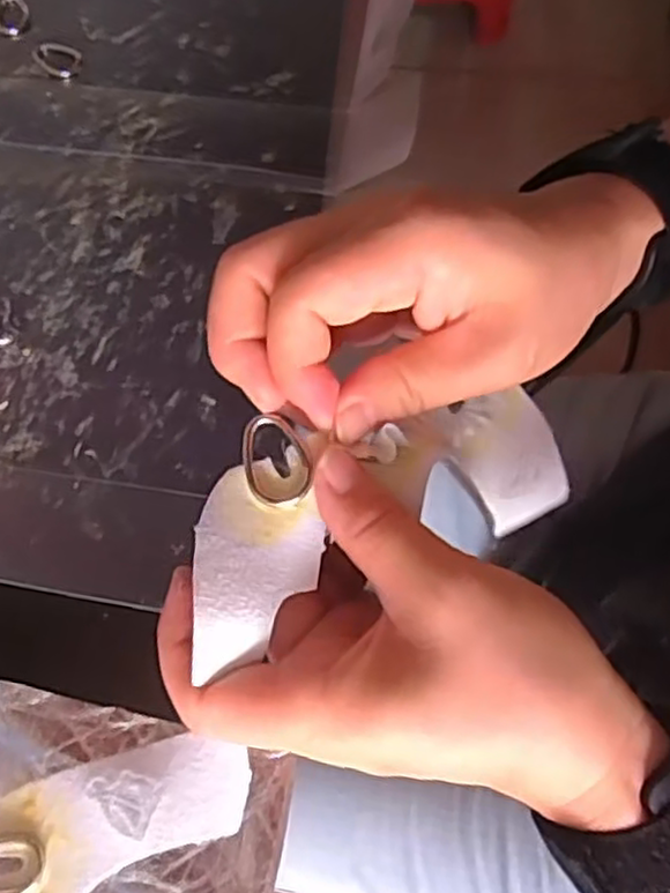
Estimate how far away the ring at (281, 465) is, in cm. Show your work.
Endpoints: (277, 413), (277, 507)
Physical size ≈ 2.7 cm
Size in pixels = 507 − 413 = 94 px
Focal length ≈ 790 px
Distance from the camera = focal length × physical size ÷ size in pixels = 790 × 2.7 ÷ 94 = 22.7 cm
